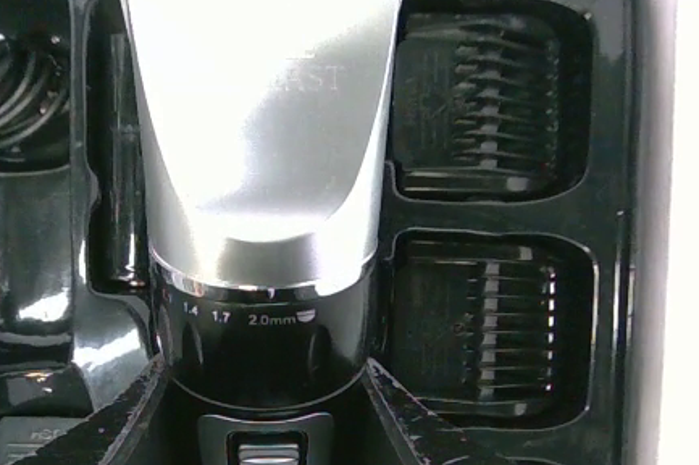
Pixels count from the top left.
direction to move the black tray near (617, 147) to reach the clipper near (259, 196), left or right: left
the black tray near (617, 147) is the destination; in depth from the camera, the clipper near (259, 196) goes farther
